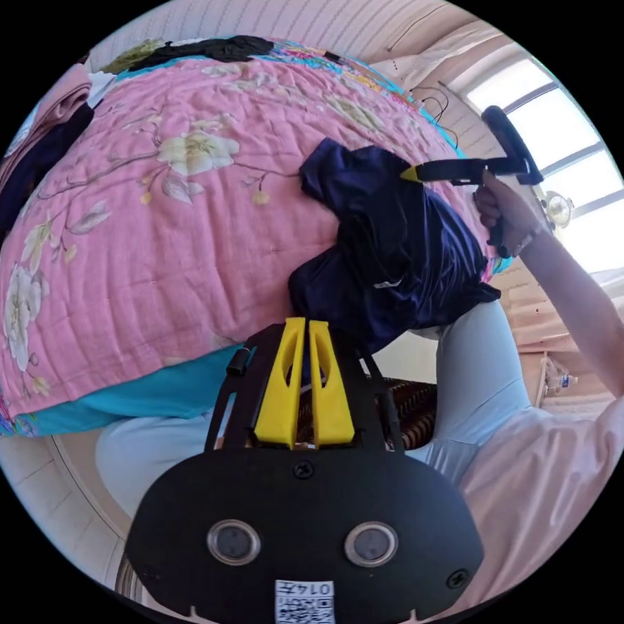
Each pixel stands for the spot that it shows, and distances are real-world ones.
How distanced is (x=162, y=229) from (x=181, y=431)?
18.0cm

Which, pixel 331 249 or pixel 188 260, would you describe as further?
pixel 331 249

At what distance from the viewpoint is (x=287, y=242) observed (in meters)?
0.162

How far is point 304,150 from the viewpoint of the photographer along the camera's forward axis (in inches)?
7.25

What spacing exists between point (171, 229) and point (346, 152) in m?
0.218

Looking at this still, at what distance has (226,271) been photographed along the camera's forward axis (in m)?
0.139

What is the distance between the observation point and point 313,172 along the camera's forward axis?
0.180 meters

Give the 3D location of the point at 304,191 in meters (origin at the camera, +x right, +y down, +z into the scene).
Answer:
(-0.007, -0.122, 0.175)

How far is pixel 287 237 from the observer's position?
162 mm

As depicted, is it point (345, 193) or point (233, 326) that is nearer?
point (233, 326)

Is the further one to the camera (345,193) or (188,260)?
(345,193)

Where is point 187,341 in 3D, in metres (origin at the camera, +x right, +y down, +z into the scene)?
(-0.094, 0.021, 0.127)

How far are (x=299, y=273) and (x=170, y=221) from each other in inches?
4.65

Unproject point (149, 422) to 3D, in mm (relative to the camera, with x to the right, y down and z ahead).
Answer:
(-155, 104, 124)

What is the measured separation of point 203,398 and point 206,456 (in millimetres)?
137

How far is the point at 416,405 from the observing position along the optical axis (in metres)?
0.311

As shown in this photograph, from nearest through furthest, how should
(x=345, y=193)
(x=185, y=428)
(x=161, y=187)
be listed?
(x=161, y=187)
(x=185, y=428)
(x=345, y=193)

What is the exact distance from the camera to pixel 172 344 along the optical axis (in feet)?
0.400

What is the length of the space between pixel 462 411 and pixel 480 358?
0.096 metres

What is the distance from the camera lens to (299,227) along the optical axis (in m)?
0.167

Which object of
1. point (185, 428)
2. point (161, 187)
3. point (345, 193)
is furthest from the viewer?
point (345, 193)

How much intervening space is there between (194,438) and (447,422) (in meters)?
0.322

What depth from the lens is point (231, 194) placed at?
145 millimetres
